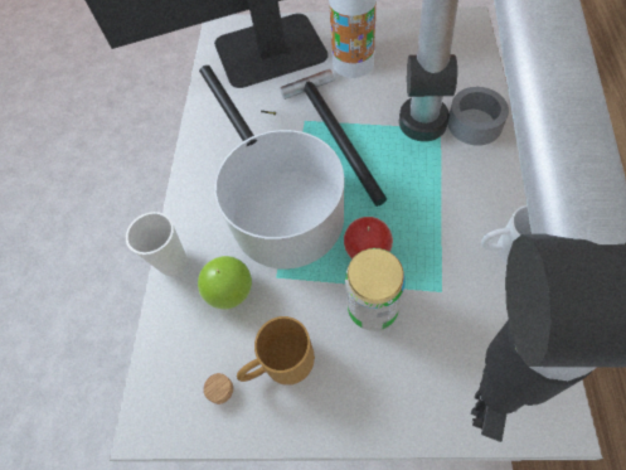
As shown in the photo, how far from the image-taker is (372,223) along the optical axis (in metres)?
0.753

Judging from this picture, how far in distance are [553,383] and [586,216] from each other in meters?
0.121

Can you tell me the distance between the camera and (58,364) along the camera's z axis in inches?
66.19

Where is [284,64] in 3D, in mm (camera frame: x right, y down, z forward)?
(-62, -360, 1009)

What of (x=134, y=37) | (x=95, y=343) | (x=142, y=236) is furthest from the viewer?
(x=95, y=343)

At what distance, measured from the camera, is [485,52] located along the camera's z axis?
0.997m

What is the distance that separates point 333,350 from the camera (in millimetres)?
741

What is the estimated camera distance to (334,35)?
0.918 meters

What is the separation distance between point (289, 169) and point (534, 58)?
2.040 ft

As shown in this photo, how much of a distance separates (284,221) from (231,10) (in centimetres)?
43.4

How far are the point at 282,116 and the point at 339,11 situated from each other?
22.5 cm

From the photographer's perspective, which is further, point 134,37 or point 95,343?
point 95,343

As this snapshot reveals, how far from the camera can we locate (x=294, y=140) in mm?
810

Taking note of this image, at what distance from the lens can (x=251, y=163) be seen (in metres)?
0.836

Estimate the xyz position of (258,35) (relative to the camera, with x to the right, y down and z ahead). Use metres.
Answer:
(-0.110, -0.404, 0.966)

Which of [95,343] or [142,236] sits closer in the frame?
[142,236]

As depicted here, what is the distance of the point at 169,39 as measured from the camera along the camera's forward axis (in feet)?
7.808
